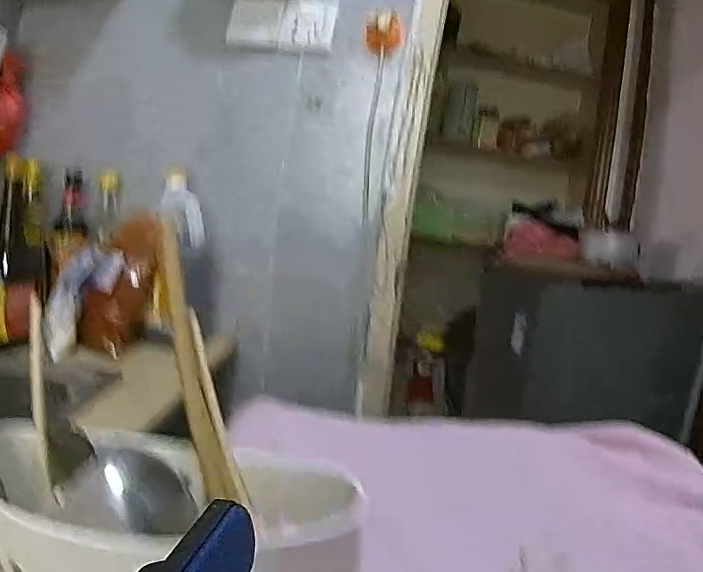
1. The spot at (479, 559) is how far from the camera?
0.34 m.
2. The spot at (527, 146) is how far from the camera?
2.06 m.
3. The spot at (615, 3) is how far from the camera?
1.86 m.
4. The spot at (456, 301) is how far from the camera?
2.15 m.
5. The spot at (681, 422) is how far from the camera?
1.22 m.
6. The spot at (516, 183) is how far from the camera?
2.10 m.
